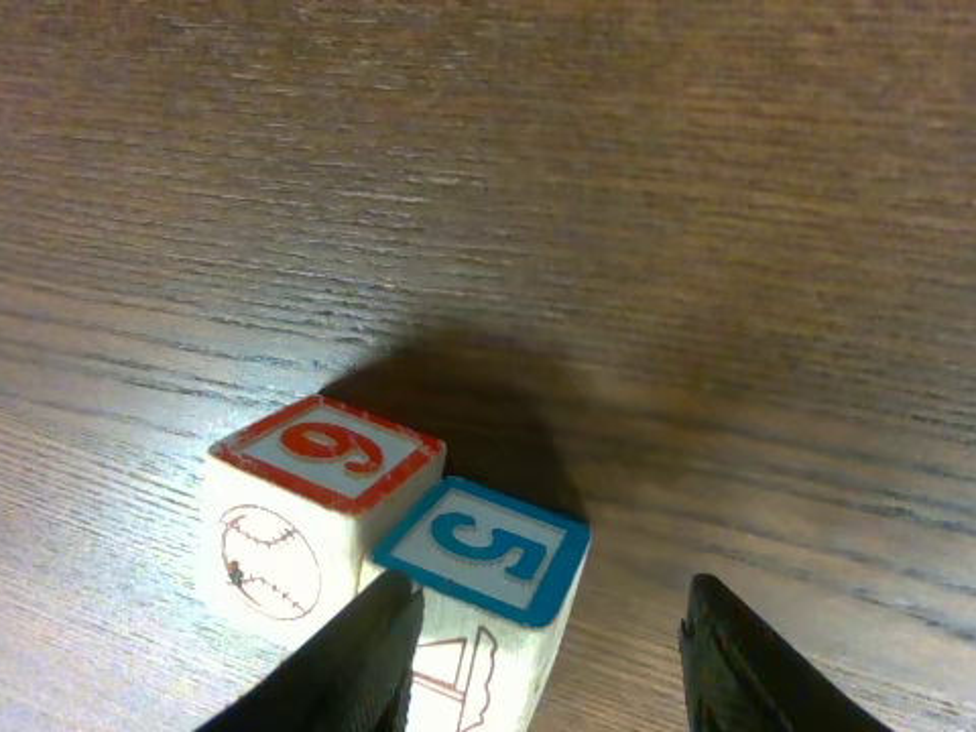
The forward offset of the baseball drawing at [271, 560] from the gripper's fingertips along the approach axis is 1 cm.
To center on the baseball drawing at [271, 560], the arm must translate left.
